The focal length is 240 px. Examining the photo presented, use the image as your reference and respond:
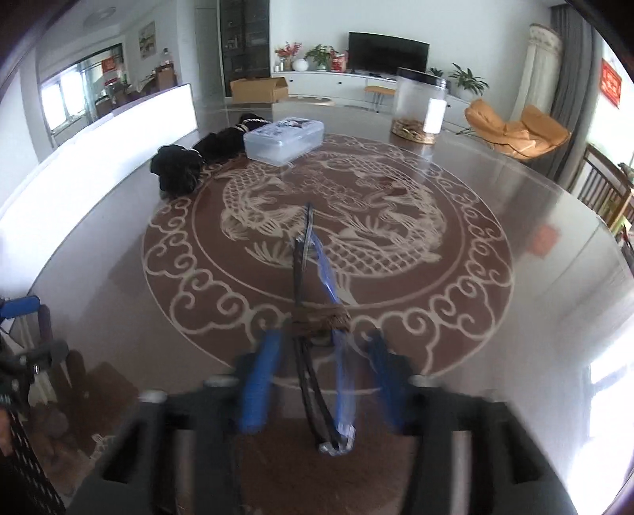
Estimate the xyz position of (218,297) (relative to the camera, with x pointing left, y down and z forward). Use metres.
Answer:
(0.064, 0.016, 0.143)

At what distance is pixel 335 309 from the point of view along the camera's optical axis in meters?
0.130

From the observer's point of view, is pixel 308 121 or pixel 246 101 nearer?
pixel 308 121

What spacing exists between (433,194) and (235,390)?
0.243m

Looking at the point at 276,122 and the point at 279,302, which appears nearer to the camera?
the point at 279,302

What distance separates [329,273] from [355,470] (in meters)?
0.117

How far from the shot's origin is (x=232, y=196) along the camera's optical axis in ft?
0.693

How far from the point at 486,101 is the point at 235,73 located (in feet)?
10.261

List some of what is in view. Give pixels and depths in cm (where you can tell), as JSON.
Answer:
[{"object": "tall clear jar", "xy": [420, 105]}, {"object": "clear plastic lidded box", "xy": [283, 139]}, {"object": "patterned table", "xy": [495, 222], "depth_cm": 20.5}]

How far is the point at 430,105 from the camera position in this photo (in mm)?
277

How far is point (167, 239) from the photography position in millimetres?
175

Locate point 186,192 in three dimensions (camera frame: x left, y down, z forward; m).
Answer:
(0.136, -0.081, 0.213)

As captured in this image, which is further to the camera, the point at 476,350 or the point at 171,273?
the point at 171,273

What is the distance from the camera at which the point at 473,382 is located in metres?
0.110

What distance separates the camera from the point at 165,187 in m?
0.208

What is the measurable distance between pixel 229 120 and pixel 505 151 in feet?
5.641

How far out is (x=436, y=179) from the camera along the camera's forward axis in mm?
247

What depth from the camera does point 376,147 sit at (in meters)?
0.293
